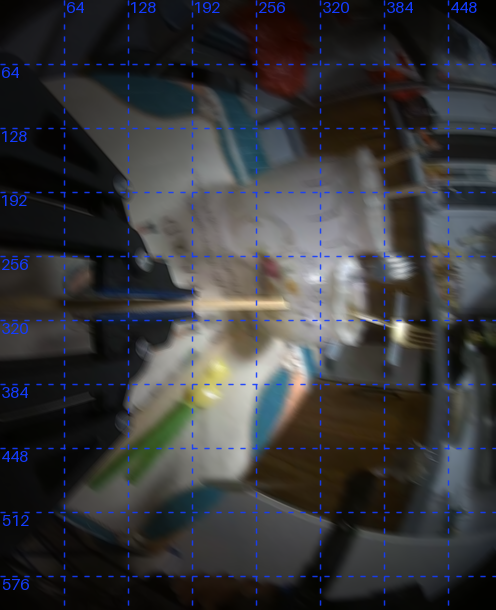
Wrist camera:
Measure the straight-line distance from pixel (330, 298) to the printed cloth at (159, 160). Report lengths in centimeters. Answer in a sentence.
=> Measured point to point, pixel (330, 298) and the printed cloth at (159, 160) are 17.2 centimetres apart.
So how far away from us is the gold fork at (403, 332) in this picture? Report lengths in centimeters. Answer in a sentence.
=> In this image, the depth of the gold fork at (403, 332) is roughly 21.2 centimetres.
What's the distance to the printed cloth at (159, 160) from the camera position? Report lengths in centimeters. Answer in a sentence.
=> The printed cloth at (159, 160) has a depth from the camera of 15.0 centimetres.
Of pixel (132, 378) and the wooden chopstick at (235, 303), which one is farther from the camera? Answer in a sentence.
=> Out of the wooden chopstick at (235, 303) and pixel (132, 378), the one further from the camera is the wooden chopstick at (235, 303).
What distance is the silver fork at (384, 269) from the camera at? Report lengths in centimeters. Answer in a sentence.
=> Relative to the camera, the silver fork at (384, 269) sits at a depth of 20.4 centimetres.
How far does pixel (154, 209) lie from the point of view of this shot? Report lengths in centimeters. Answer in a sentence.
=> The camera is separated from pixel (154, 209) by 15.2 centimetres.
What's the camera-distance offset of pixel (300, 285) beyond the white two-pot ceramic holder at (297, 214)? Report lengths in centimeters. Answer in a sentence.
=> From the viewpoint, pixel (300, 285) is farther than the white two-pot ceramic holder at (297, 214) by approximately 3.7 centimetres.
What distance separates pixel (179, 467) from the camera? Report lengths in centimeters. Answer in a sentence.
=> From where the picture was taken, pixel (179, 467) is about 16.6 centimetres away.
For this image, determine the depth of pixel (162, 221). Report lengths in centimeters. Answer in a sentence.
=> The camera is separated from pixel (162, 221) by 15.9 centimetres.
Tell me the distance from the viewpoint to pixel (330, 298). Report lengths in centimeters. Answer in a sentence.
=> In camera coordinates, pixel (330, 298) has a depth of 17.5 centimetres.
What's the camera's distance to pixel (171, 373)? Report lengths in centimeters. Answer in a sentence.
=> The picture puts pixel (171, 373) at a depth of 16.7 centimetres.
